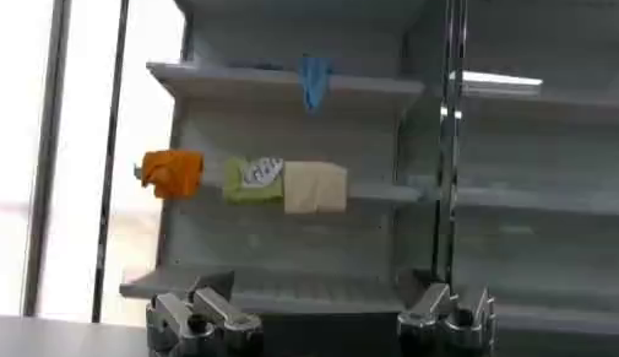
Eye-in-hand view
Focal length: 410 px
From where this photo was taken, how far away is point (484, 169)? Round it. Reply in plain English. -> The distance from the camera to point (484, 169) is 1.6 metres.
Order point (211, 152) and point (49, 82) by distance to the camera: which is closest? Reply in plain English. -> Of point (211, 152) and point (49, 82), the camera is closer to point (211, 152).
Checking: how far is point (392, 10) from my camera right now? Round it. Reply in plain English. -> From where the picture was taken, point (392, 10) is about 1.6 metres away.
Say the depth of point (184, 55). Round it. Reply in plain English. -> The depth at point (184, 55) is 1.7 metres.
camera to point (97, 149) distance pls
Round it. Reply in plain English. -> The image puts point (97, 149) at a depth of 1.9 metres.
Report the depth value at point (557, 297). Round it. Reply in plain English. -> Point (557, 297) sits 1.5 metres from the camera.
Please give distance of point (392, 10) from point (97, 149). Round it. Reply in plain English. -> As the crow flies, point (392, 10) to point (97, 149) is 1.4 metres.
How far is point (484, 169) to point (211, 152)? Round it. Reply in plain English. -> The segment joining point (484, 169) and point (211, 152) has a length of 1.1 metres.
